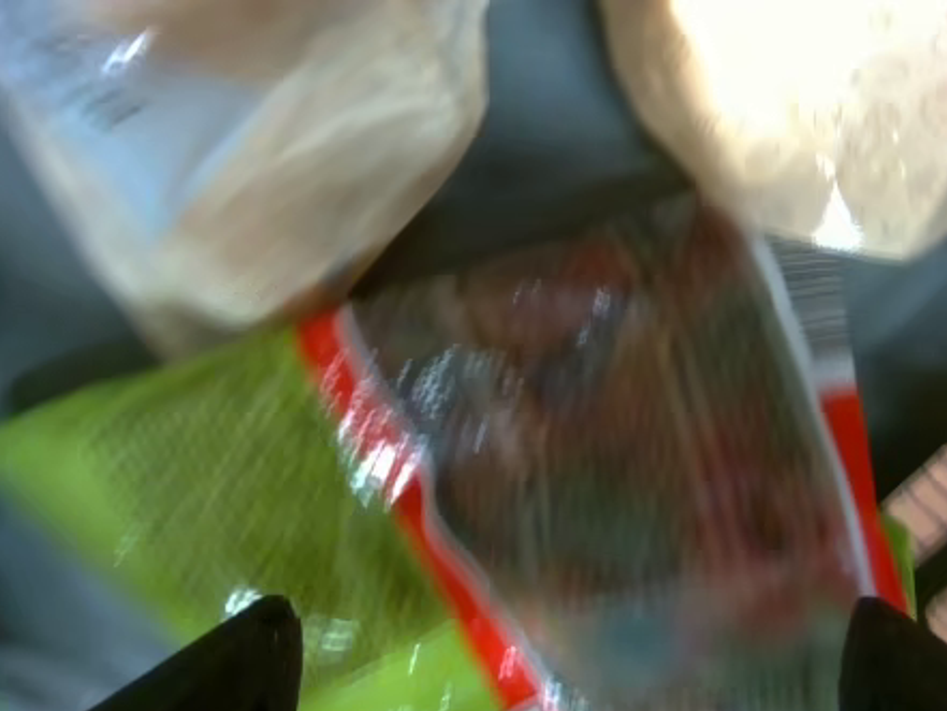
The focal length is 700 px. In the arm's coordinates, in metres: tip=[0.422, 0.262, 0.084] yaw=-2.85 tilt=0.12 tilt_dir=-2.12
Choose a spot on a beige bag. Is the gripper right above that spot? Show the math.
Beige bag: at (245, 129)
Going straight down, the gripper lands at: (538, 506)
Offset right in the image ≈ -0.047 m
Offset up in the image ≈ 0.064 m
Image right, in the arm's axes = (cos(yaw), sin(yaw)) = (cos(-2.85), sin(-2.85)) = (-0.958, -0.287)
Image up, in the arm's axes = (-sin(yaw), cos(yaw)) = (0.287, -0.958)
Move = offset right × image right + offset up × image up = -0.047 × (-0.958, -0.287) + 0.064 × (0.287, -0.958) = (0.063, -0.048) m
New position = tip + move = (0.422, 0.262) + (0.063, -0.048) = (0.485, 0.214) m
Distance to move = √(0.063² + (-0.048)²) = 0.079 m
Lined up (within 0.02 m)? 0.079 ≥ 0.02, so no
